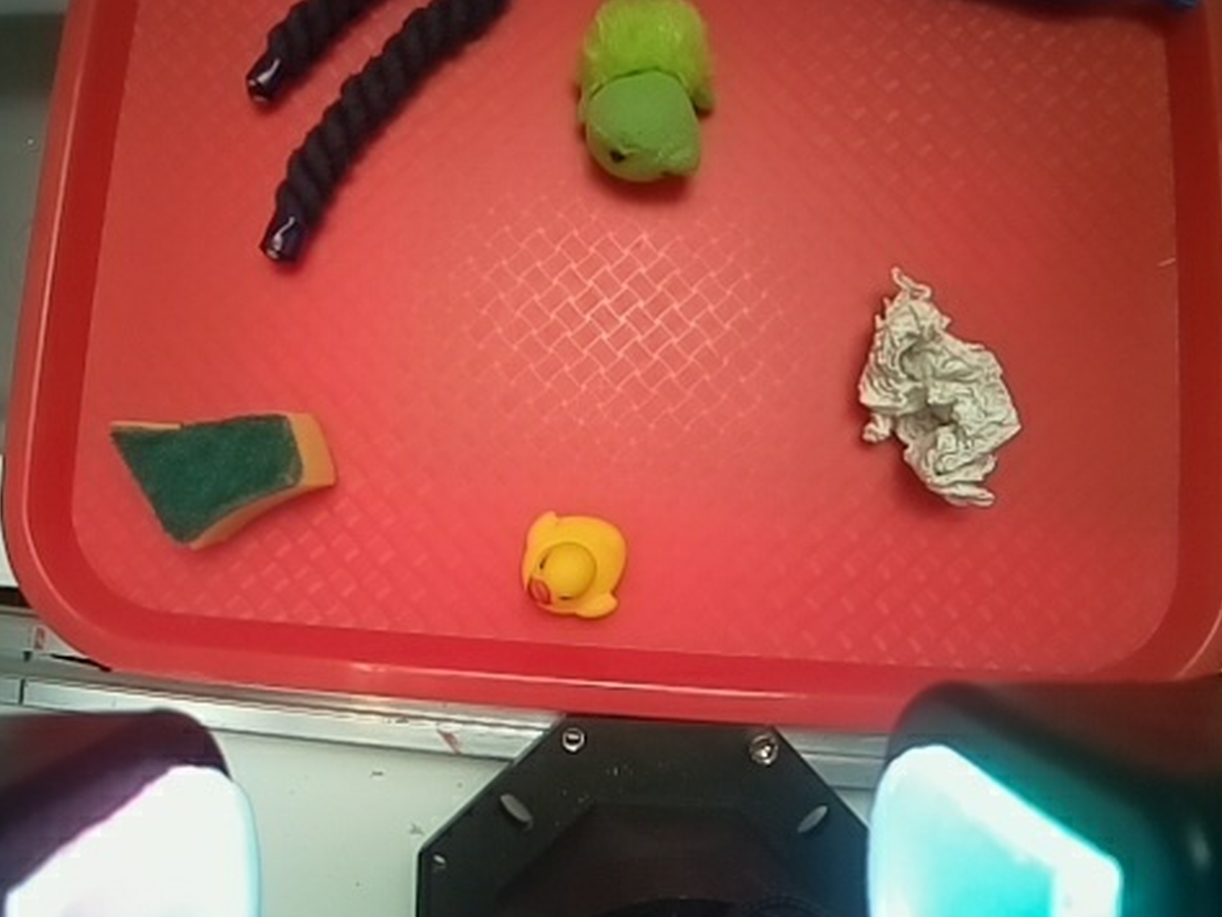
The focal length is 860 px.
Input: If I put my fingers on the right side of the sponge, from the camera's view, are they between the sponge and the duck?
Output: yes
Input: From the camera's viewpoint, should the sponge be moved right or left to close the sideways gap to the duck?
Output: right
